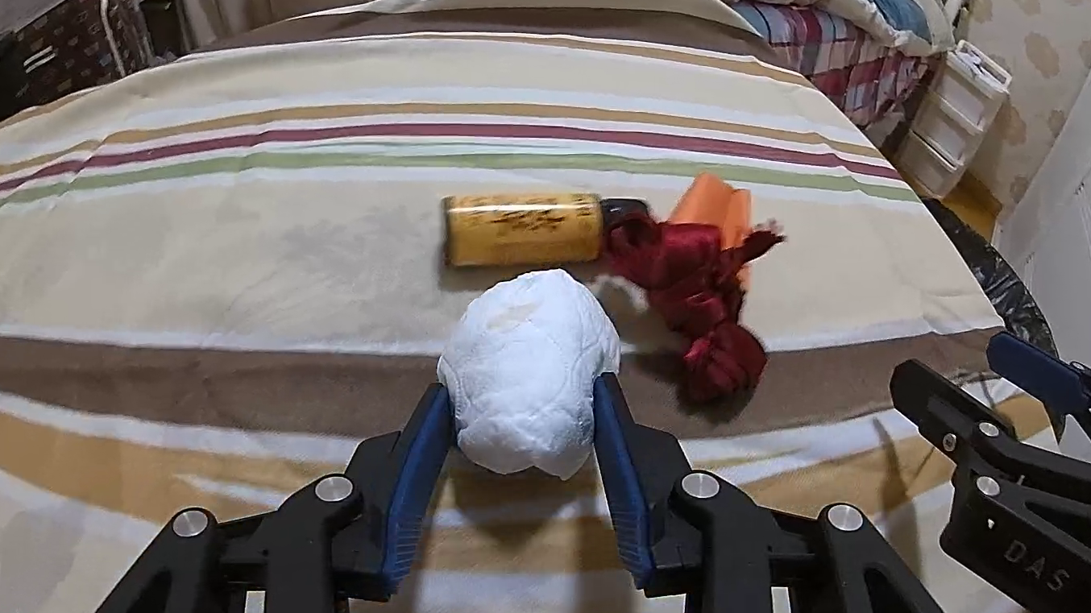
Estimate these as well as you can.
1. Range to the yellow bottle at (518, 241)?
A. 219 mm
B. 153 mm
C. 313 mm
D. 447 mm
B
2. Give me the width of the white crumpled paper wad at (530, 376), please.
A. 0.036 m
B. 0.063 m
A
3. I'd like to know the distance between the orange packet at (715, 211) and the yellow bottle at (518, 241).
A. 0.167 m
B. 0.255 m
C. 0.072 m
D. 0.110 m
C
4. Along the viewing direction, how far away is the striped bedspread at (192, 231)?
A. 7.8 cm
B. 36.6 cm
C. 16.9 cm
C
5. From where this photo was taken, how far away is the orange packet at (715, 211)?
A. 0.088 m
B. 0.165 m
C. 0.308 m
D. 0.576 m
B
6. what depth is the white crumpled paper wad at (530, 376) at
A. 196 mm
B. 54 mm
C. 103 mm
C
